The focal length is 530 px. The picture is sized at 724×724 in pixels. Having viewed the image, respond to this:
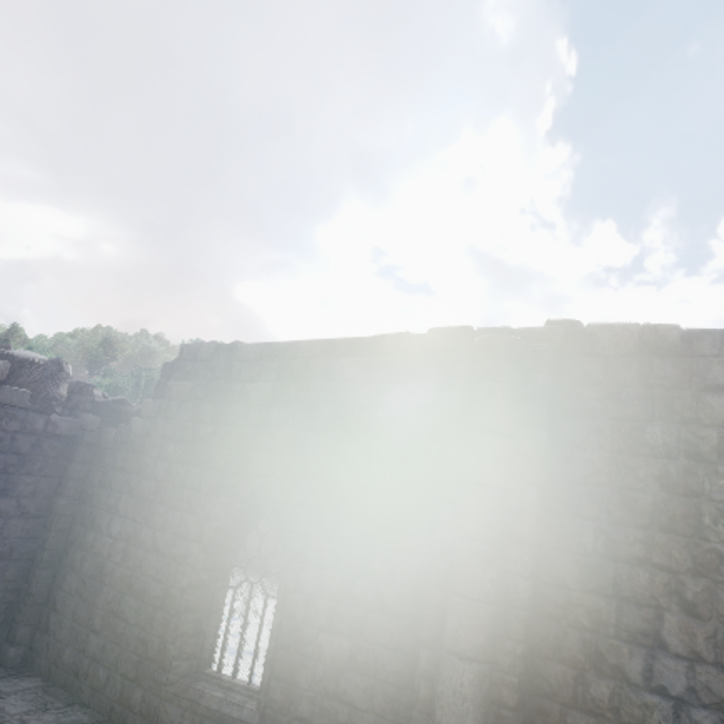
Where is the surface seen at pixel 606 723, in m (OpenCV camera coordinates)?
(2.69, 3.98, 5.58)

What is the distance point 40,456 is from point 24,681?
166 inches

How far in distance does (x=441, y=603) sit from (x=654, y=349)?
13.6 ft

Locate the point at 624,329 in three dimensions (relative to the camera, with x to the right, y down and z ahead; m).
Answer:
(3.36, -0.40, 6.47)

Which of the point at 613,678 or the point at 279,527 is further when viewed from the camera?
the point at 279,527

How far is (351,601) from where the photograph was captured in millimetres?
7761

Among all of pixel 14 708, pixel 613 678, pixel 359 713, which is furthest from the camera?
pixel 14 708

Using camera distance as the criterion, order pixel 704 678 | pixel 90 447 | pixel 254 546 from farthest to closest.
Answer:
pixel 254 546 > pixel 90 447 > pixel 704 678

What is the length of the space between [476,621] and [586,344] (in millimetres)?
3688

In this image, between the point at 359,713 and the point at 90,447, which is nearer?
the point at 359,713

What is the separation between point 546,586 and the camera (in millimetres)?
6315

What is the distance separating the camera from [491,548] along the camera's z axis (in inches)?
250

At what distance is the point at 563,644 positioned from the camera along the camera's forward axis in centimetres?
604

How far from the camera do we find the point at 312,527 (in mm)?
8456

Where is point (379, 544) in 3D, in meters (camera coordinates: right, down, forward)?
(0.29, 2.67, 7.75)

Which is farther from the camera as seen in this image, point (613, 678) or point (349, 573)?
point (349, 573)

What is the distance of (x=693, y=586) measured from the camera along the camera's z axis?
5.44 metres

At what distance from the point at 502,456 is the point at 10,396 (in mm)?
9996

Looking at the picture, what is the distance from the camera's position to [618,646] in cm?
570

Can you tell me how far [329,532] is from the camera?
8262 millimetres

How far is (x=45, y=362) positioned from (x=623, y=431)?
1427cm

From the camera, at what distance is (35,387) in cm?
1460

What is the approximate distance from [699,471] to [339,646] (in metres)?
5.36
